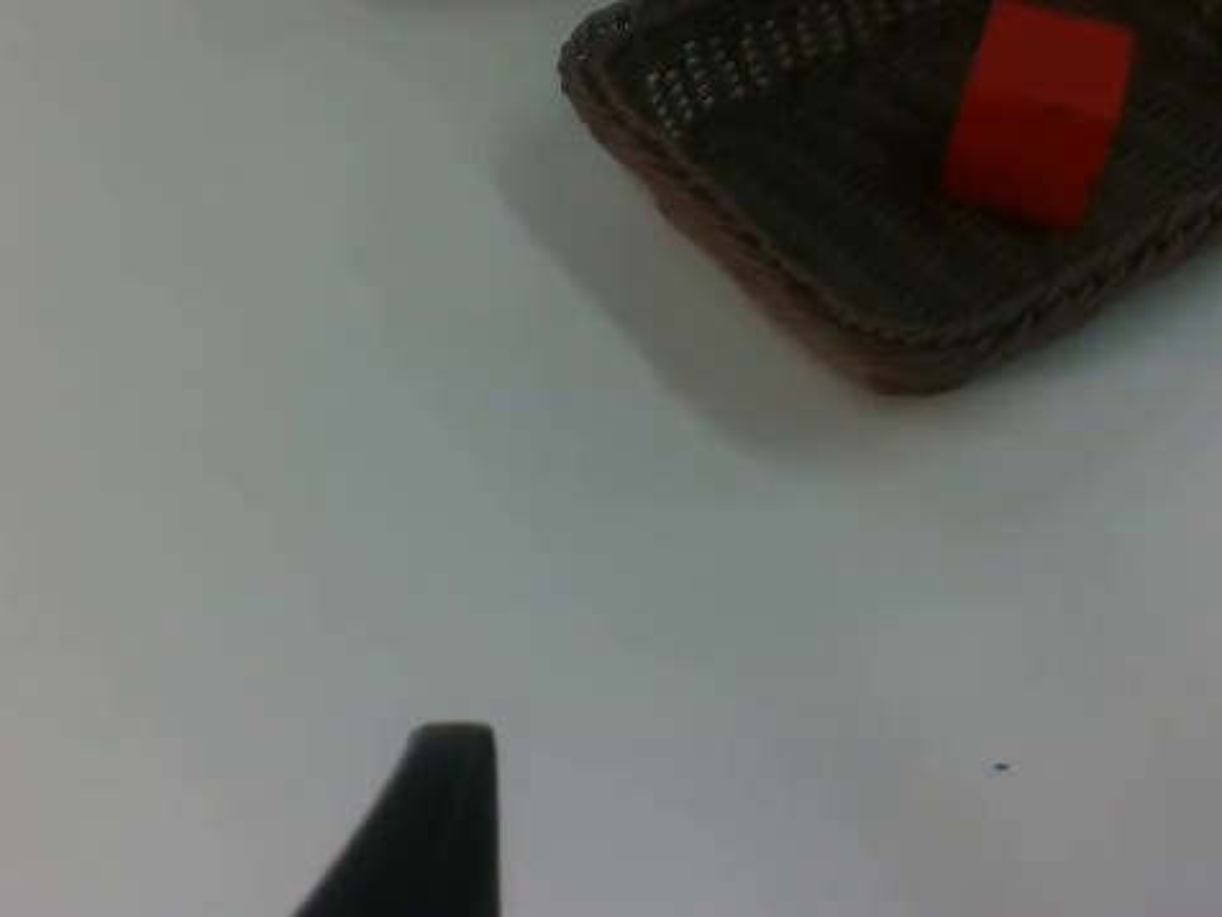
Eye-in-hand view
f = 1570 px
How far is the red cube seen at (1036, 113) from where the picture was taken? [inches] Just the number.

20.1

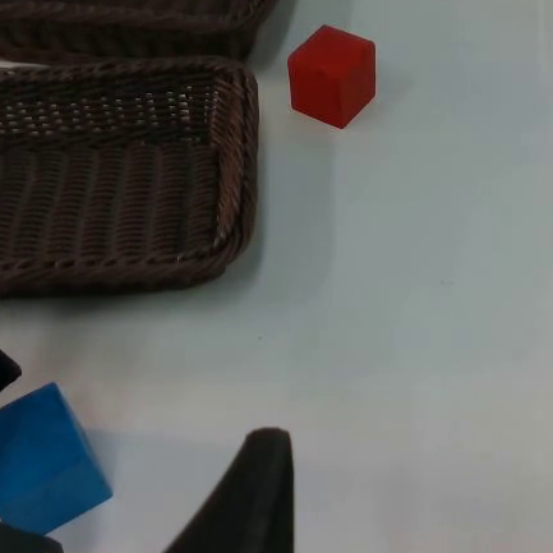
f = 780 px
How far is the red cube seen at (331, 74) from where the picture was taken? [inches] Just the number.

22.0

